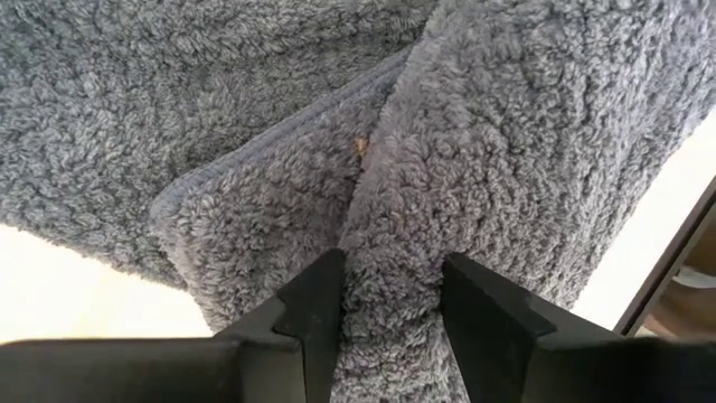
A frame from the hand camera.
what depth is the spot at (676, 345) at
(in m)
Somewhere near 0.036 m.

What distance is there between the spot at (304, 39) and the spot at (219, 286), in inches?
Roughly 3.7 in.

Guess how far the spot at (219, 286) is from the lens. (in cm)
That's 12.1 cm.

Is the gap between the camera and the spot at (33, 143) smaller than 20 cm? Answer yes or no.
yes

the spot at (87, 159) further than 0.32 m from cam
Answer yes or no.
no

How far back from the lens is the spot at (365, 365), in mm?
I'd estimate 99 mm.

